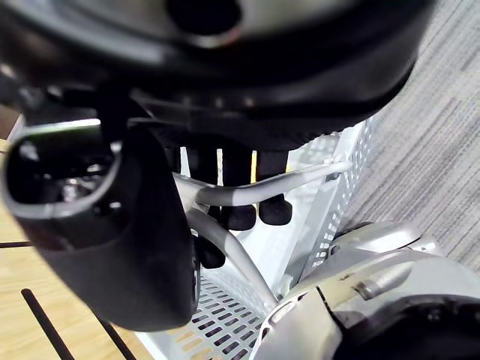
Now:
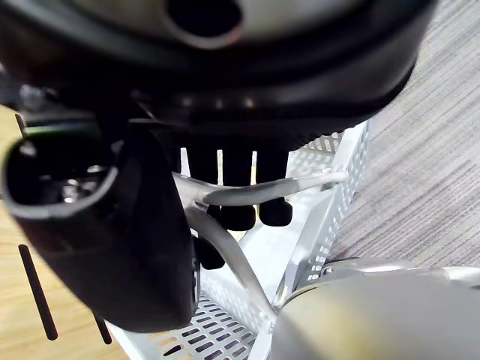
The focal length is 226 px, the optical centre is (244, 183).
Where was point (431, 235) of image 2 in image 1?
[434, 183]
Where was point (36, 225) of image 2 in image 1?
on the gripper
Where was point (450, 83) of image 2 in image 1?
hidden
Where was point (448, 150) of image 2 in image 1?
[429, 96]
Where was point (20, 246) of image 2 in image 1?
[24, 291]
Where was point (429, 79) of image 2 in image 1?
hidden
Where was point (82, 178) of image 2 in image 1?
on the gripper
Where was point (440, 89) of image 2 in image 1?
hidden
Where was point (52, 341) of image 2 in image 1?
out of view
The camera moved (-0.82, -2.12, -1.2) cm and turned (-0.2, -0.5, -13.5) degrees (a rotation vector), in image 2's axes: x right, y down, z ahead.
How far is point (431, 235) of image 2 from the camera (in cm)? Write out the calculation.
Same point in image 1: (434, 183)
Lens distortion: small
With the camera's turn undone = (434, 183) rotated by (0.2, 0.5, 13.5) degrees = (432, 227)
Parallax in y = 227 - 235 = -8 px, too small to triangulate
Estimated depth ≈ 54.0 cm
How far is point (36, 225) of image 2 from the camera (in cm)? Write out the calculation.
Same point in image 1: it moves with the camera, so can't triangulate
Estimated depth ≈ 3.9 cm
